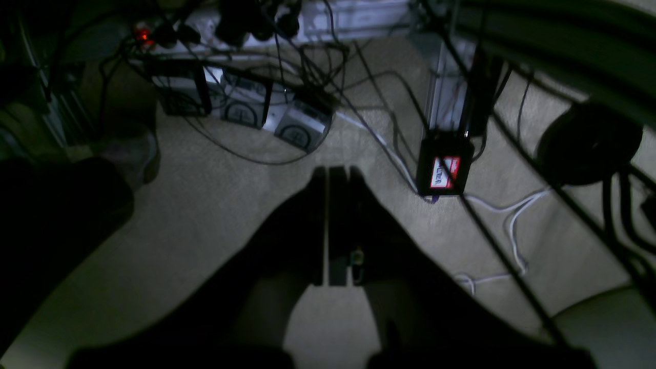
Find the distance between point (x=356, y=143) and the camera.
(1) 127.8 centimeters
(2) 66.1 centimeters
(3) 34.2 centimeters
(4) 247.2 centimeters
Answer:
2
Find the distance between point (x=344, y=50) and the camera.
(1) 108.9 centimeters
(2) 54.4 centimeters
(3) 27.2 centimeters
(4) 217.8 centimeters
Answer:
2
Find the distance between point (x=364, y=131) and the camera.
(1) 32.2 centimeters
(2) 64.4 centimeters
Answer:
2
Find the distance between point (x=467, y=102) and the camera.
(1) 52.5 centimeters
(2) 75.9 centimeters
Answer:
1
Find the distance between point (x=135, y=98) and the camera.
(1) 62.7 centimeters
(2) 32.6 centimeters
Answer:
1
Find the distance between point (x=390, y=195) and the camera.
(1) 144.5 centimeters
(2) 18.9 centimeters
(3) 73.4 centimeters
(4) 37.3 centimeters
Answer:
3
